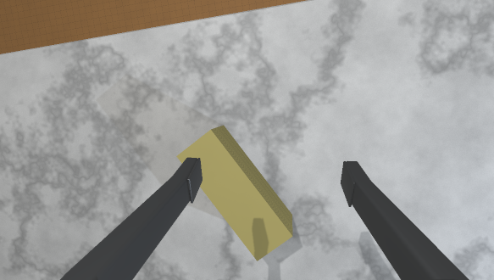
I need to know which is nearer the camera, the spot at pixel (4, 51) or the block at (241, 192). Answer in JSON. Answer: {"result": "block at (241, 192)"}
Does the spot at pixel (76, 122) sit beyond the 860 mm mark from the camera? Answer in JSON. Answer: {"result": false}
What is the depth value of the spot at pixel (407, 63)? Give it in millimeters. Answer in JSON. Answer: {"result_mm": 277}
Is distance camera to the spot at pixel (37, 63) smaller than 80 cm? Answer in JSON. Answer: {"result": true}
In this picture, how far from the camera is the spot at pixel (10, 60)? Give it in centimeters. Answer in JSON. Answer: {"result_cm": 35.8}
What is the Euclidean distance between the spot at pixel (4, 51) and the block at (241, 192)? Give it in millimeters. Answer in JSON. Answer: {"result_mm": 1498}
